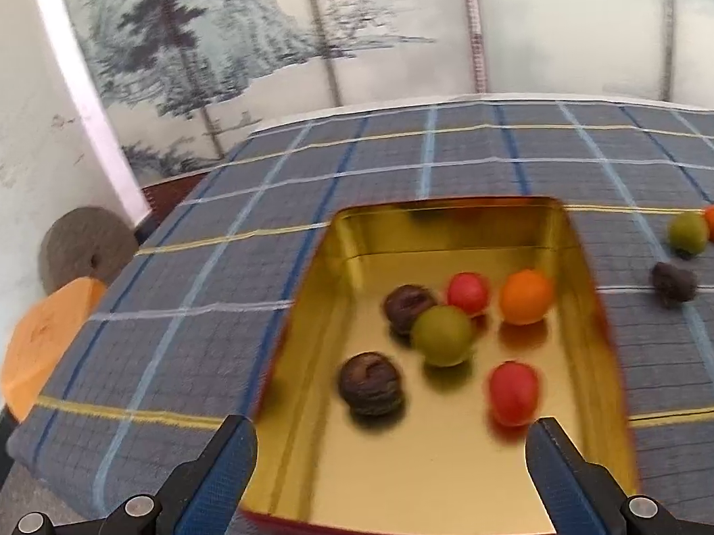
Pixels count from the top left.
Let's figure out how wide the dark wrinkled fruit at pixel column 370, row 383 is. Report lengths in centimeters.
About 3.6 centimeters.

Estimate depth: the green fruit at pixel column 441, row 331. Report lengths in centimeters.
23.5 centimeters from the camera.

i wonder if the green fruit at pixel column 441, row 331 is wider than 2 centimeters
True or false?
True.

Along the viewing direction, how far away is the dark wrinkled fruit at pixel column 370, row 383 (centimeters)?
Close to 22.5 centimeters.

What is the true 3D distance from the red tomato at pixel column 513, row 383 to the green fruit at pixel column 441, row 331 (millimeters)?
About 52 millimeters.

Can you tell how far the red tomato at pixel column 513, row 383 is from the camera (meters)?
0.205 meters.

